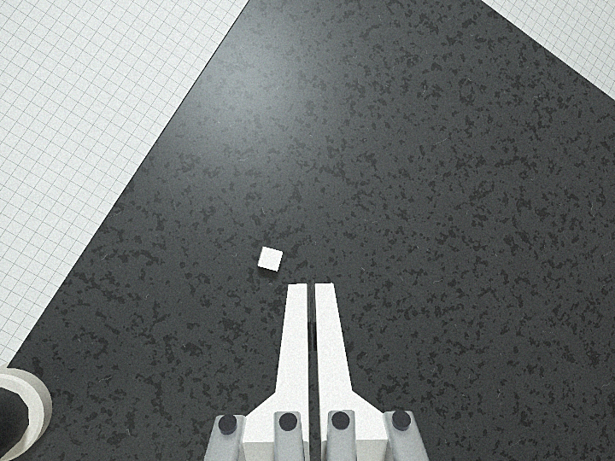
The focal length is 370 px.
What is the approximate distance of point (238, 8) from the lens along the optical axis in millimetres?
1188

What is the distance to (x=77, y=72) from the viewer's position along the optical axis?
110.5 cm

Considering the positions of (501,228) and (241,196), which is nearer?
(241,196)

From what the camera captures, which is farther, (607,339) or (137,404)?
(607,339)

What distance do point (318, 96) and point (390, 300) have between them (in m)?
0.269

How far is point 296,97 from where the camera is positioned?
0.456 meters

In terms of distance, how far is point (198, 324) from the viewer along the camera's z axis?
0.430 metres

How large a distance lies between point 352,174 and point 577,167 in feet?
1.059

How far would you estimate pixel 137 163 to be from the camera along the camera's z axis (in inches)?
44.31

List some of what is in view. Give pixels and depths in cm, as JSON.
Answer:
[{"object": "cube", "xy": [270, 259], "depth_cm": 42.3}]

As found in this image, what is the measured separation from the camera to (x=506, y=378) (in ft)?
1.612

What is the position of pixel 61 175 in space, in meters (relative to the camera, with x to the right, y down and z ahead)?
(-0.717, -0.160, 1.090)

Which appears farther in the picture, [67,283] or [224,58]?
[224,58]

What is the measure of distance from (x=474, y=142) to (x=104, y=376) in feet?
1.732

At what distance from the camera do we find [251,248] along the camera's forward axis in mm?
442

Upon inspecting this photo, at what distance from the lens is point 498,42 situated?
503 mm

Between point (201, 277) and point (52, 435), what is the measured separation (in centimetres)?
22.6

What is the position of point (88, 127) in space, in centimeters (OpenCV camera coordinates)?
(-64.6, -30.4, 110.6)
